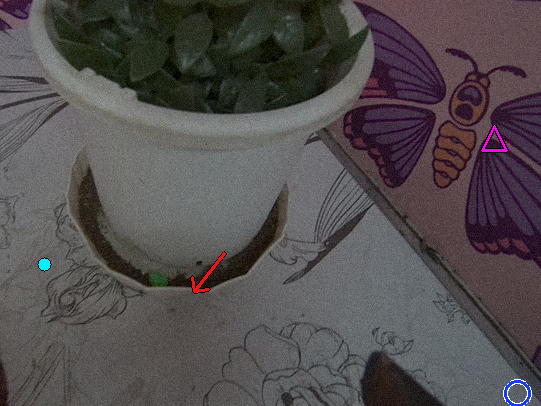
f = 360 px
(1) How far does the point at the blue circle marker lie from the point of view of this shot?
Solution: 10.6 inches.
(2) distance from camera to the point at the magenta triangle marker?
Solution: 12.0 inches.
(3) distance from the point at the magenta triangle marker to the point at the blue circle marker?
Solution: 6.1 inches.
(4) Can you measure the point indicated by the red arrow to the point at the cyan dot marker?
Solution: 4.2 inches.
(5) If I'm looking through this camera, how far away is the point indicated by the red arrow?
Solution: 8.9 inches.
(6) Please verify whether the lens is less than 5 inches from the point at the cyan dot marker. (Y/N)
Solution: N.
